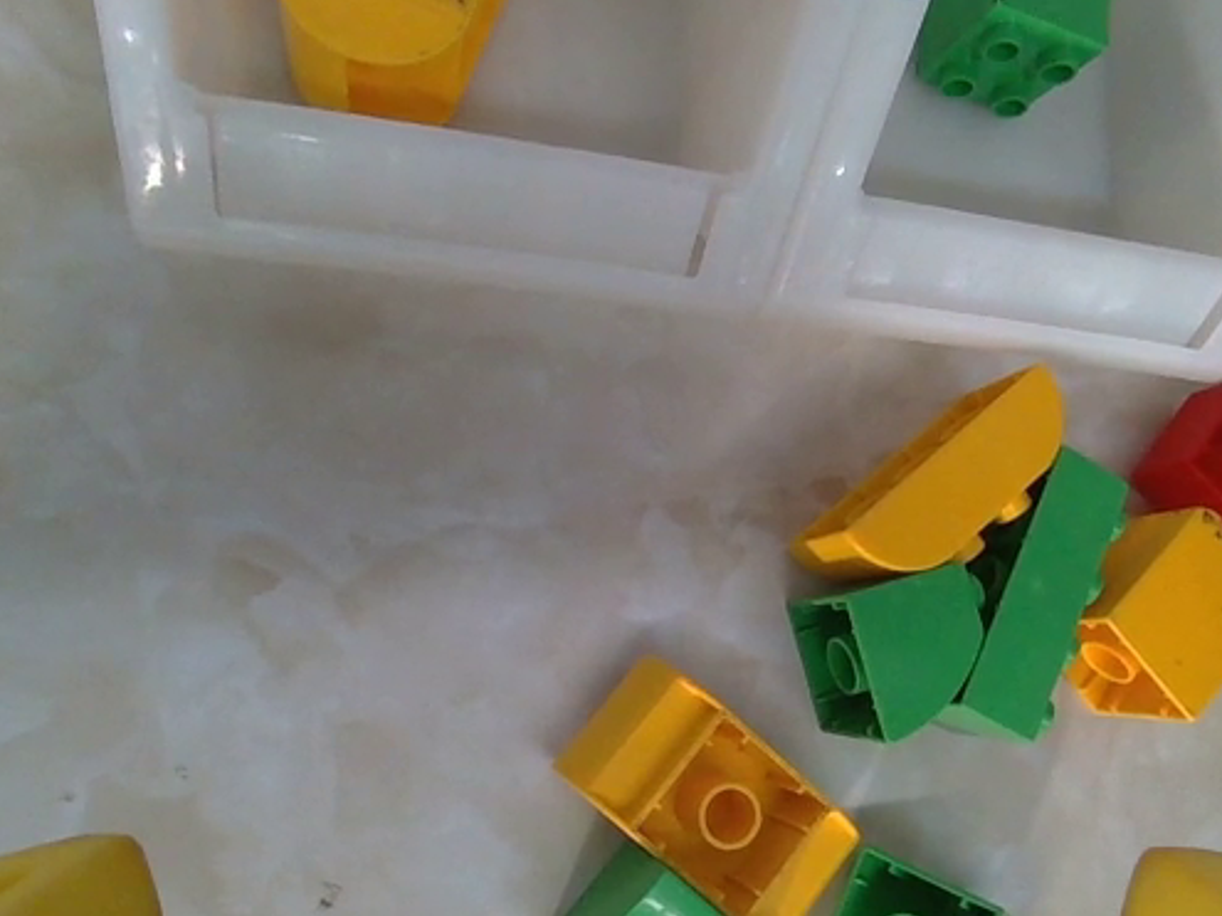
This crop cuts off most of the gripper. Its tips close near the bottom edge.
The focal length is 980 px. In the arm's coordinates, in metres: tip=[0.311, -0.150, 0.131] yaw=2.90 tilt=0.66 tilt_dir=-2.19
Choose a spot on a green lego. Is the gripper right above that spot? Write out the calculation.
Green lego: at (1013, 13)
Spot straight below the gripper: (482, 778)
Gap right in the image ≈ 0.109 m
Gap up in the image ≈ 0.170 m
Image right, in the arm's axes = (cos(yaw), sin(yaw)) = (cos(2.90), sin(2.90)) = (-0.971, 0.239)
Image up, in the arm's axes = (-sin(yaw), cos(yaw)) = (-0.239, -0.971)
Move = gap right × image right + gap up × image up = 0.109 × (-0.971, 0.239) + 0.170 × (-0.239, -0.971) = (-0.146, -0.139) m
Goal = tip + move = (0.311, -0.150) + (-0.146, -0.139) = (0.165, -0.289) m
Length of the move = √((-0.146)² + (-0.139)²) = 0.202 m
Lined up (within 0.02 m)? 0.202 ≥ 0.02, so no
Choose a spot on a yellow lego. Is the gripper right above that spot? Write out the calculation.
Yellow lego: at (388, 13)
Spot straight below the gripper: (482, 778)
Gap right in the image ≈ -0.027 m
Gap up in the image ≈ 0.147 m
Image right, in the arm's axes = (cos(yaw), sin(yaw)) = (cos(2.90), sin(2.90)) = (-0.971, 0.239)
Image up, in the arm's axes = (-sin(yaw), cos(yaw)) = (-0.239, -0.971)
Move = gap right × image right + gap up × image up = -0.027 × (-0.971, 0.239) + 0.147 × (-0.239, -0.971) = (-0.009, -0.149) m
Goal = tip + move = (0.311, -0.150) + (-0.009, -0.149) = (0.302, -0.299) m
Length of the move = √((-0.009)² + (-0.149)²) = 0.149 m
Lined up (within 0.02 m)? 0.149 ≥ 0.02, so no
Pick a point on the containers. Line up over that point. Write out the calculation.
Containers: at (502, 186)
Spot straight below the gripper: (482, 778)
Gap right in the image ≈ -0.005 m (measured parallel to the ground, though from here the point appears right of the landing spot)
Gap up in the image ≈ 0.111 m
Image right, in the arm's axes = (cos(yaw), sin(yaw)) = (cos(2.90), sin(2.90)) = (-0.971, 0.239)
Image up, in the arm's axes = (-sin(yaw), cos(yaw)) = (-0.239, -0.971)
Move = gap right × image right + gap up × image up = -0.005 × (-0.971, 0.239) + 0.111 × (-0.239, -0.971) = (-0.022, -0.109) m
Goal = tip + move = (0.311, -0.150) + (-0.022, -0.109) = (0.289, -0.259) m
Length of the move = √((-0.022)² + (-0.109)²) = 0.111 m
Lined up before moving (within 0.02 m)? 0.111 ≥ 0.02, so no
